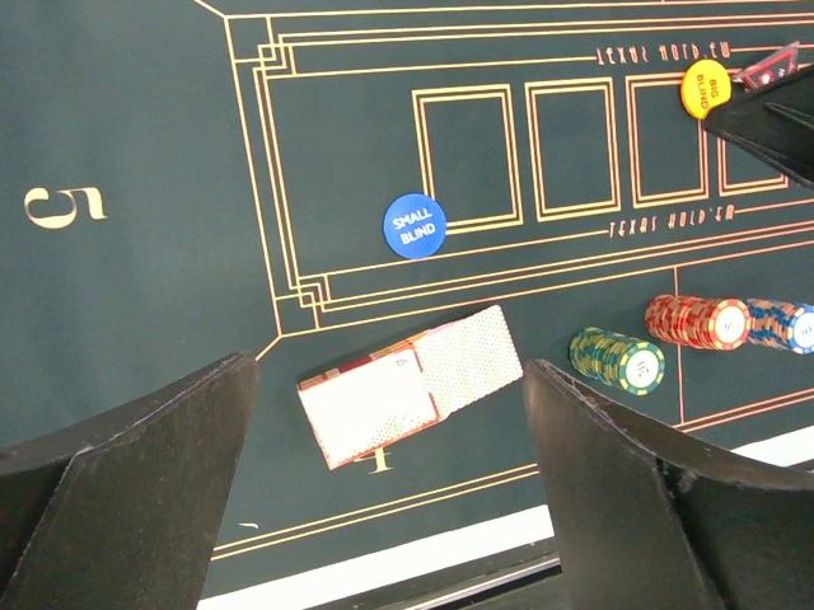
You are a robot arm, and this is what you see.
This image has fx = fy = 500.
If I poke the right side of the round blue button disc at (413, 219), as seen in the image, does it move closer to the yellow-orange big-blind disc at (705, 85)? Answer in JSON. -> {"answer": "no"}
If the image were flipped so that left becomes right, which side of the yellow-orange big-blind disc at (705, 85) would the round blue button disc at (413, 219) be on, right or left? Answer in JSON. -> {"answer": "right"}
